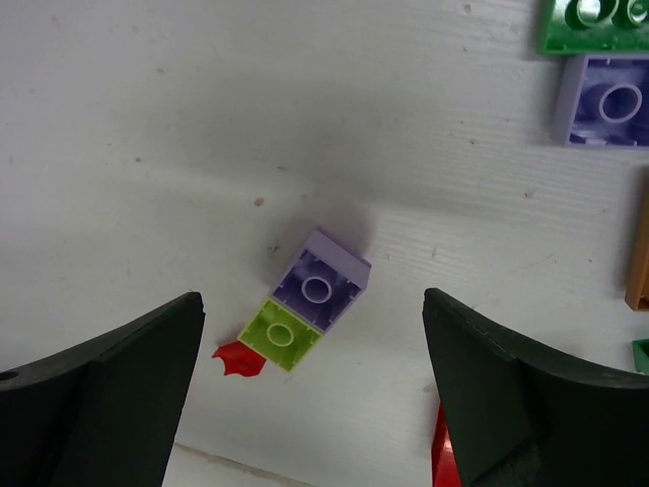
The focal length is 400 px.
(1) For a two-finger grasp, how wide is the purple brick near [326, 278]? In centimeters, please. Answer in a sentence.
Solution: The width of the purple brick near [326, 278] is 3.0 cm.
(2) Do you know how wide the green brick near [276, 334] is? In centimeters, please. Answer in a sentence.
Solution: To grasp the green brick near [276, 334], the gripper must open about 2.9 cm.
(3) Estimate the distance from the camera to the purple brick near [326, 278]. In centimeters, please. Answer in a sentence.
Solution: The distance from the camera to the purple brick near [326, 278] is 17.2 cm.
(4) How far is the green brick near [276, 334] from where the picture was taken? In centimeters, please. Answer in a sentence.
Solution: From where the picture was taken, the green brick near [276, 334] is about 19.1 cm away.
